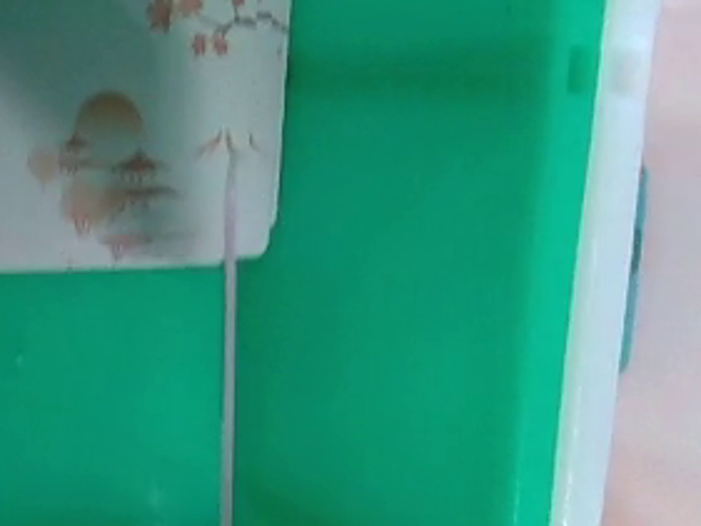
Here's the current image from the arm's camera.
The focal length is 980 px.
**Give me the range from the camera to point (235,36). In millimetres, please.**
176 mm

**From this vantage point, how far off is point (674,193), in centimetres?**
26.5 cm

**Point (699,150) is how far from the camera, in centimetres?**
26.0 cm

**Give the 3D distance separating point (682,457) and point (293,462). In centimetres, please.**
12.2 cm

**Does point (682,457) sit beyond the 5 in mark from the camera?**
Yes

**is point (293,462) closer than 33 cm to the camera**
Yes

